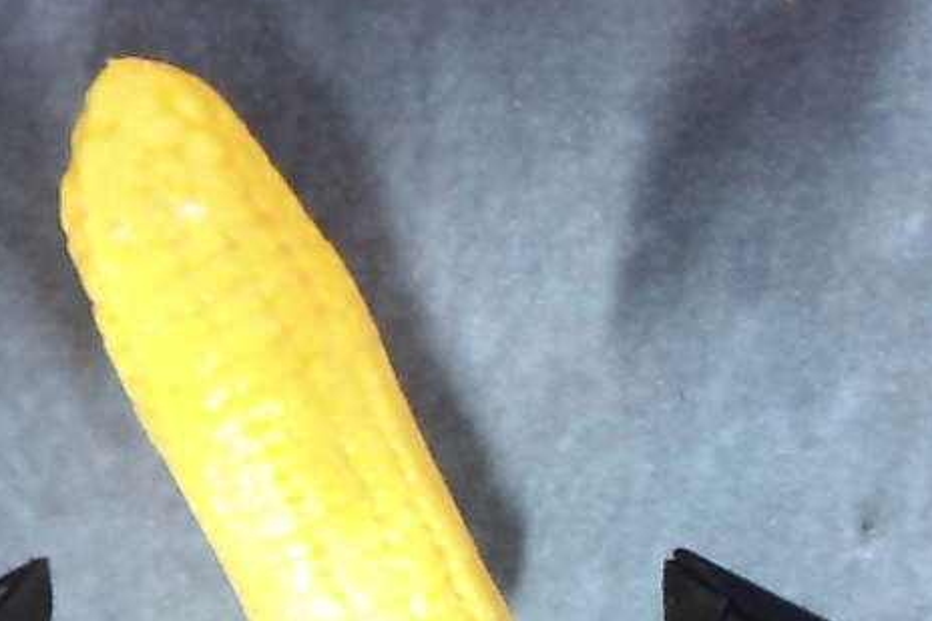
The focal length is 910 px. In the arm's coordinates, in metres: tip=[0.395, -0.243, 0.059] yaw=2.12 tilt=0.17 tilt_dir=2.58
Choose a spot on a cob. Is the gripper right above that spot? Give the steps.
Cob: pixel (294, 521)
Going straight down, the gripper lands at: (356, 573)
Offset right in the picture ~ -0.009 m
Offset up in the picture ~ 0.009 m
Picture right, in the arm's axes = (cos(yaw), sin(yaw)) = (cos(2.12), sin(2.12)) = (-0.522, 0.853)
Picture up, in the arm's axes = (-sin(yaw), cos(yaw)) = (-0.853, -0.522)
Move = offset right * picture right + offset up * picture up = -0.009 * (-0.522, 0.853) + 0.009 * (-0.853, -0.522) = (-0.003, -0.012) m
Goal = tip + move = (0.395, -0.243) + (-0.003, -0.012) = (0.392, -0.255) m
Distance to move = sqrt((-0.003)**2 + (-0.012)**2) = 0.012 m
Lined up (within 0.02 m)? 0.012 < 0.02, so yes
